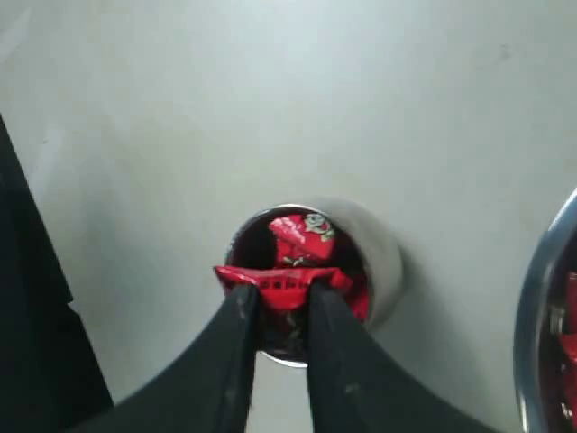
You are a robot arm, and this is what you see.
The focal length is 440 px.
How long would a straight line from the surface at (203, 319) to the cup located at (379, 257) be?
~15 cm.
How long would a straight line from the surface at (189, 79) to the surface at (471, 147) be?
~18 cm.
How long would a straight line from the surface at (501, 279) to the surface at (336, 320) be?
~16 cm.
How long would a straight line from the surface at (393, 318) to the surface at (191, 102) be?
~19 cm.
Could you check which is nearer to the camera, the surface at (191, 102) or the cup located at (379, 257)?
The cup located at (379, 257).
Quick one: how much further out is the surface at (393, 318) than the surface at (336, 320)?
~15 cm.
For this image, determine the depth of the surface at (189, 79).
~30 cm.
Less than 20 cm between the lens and the surface at (203, 319)? True or false?
False.
